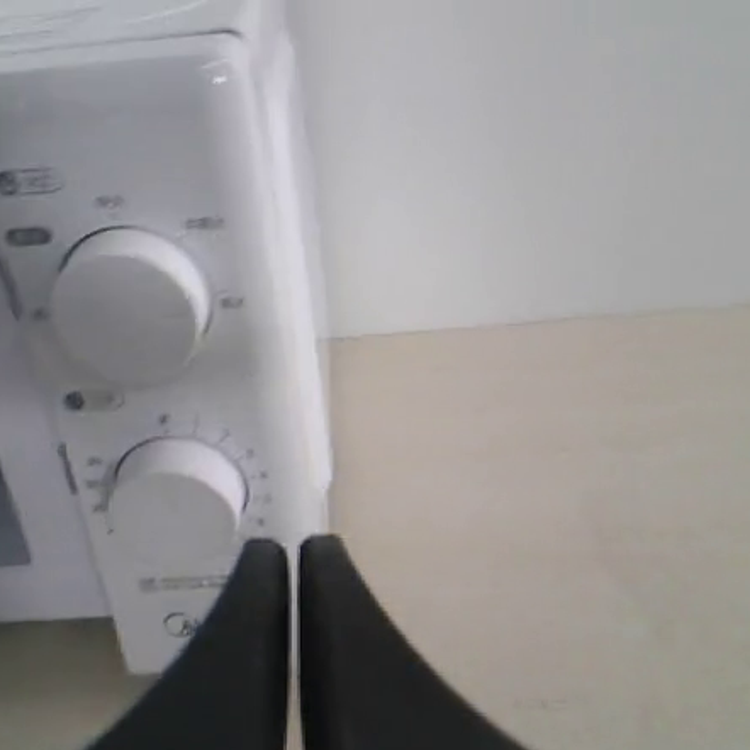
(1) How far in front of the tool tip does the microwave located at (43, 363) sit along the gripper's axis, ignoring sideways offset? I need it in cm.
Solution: around 15 cm
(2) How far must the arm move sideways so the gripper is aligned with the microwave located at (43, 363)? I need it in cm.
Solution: left by 8 cm
